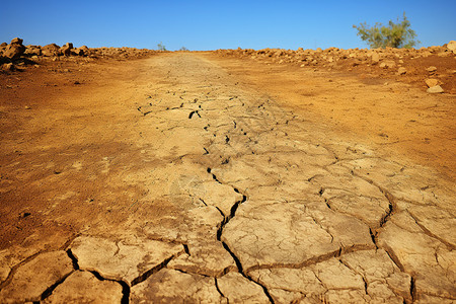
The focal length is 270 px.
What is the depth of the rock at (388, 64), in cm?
614.5
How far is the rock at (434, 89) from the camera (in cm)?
449.2
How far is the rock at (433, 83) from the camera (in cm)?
471.5
